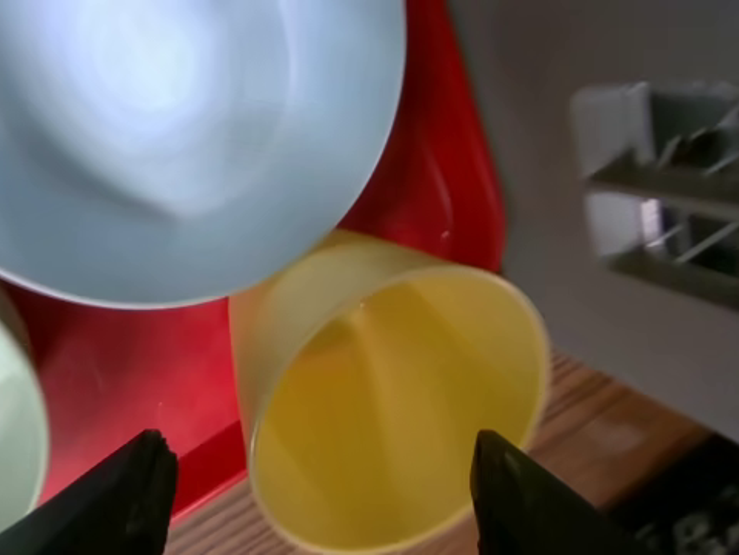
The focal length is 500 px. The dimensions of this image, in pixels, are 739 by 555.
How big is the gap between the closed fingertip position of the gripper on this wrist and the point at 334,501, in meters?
0.039

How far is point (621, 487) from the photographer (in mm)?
324

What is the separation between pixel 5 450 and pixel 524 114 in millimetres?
193

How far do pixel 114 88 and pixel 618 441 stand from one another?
31.4 cm

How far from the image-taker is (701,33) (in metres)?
0.107

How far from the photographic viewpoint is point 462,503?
12.9 centimetres

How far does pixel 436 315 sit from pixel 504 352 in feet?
0.091

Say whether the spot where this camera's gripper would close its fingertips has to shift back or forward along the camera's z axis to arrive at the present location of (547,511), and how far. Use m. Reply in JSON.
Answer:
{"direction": "back", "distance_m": 0.028}

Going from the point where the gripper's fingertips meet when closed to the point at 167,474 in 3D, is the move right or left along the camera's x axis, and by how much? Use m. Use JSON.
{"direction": "left", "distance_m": 0.028}

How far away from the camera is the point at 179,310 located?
0.167 meters

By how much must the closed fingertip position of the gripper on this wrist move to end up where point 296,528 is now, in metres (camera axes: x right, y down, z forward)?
(-0.007, 0.022, 0.016)

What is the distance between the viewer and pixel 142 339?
0.165 metres

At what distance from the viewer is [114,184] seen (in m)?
0.142

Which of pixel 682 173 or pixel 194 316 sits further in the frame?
pixel 194 316

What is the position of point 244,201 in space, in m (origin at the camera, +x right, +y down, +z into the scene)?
(-0.037, -0.023, 0.145)

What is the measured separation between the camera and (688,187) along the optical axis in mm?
132

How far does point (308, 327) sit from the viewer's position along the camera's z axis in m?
0.097

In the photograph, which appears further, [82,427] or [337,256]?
[82,427]

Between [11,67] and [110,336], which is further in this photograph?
[110,336]

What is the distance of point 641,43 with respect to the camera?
0.389ft

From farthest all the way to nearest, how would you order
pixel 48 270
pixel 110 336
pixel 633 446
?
pixel 633 446, pixel 110 336, pixel 48 270

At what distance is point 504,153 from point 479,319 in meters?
0.072

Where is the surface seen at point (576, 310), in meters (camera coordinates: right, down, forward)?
(0.077, 0.012, 0.195)

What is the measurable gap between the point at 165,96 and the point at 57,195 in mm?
42

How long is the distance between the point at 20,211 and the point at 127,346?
0.061m

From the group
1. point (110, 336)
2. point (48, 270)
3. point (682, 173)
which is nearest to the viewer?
point (48, 270)

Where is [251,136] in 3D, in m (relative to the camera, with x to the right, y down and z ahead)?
(-0.037, -0.044, 0.152)
